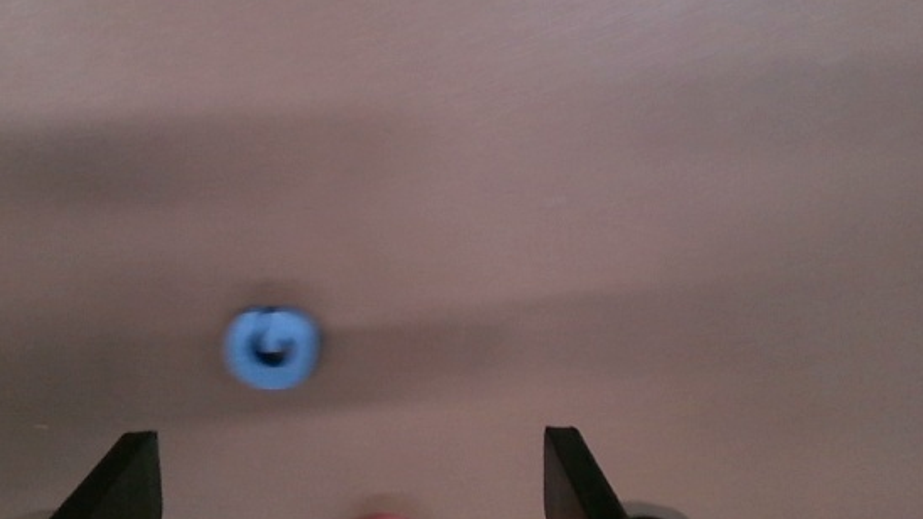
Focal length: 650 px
Which way should the camera pan to push the blue letter further from the centre of the view, left or right? -> Right.
A crop window starts centred on the image; to bring it closer to the blue letter, should it slide right or left? -> Left.
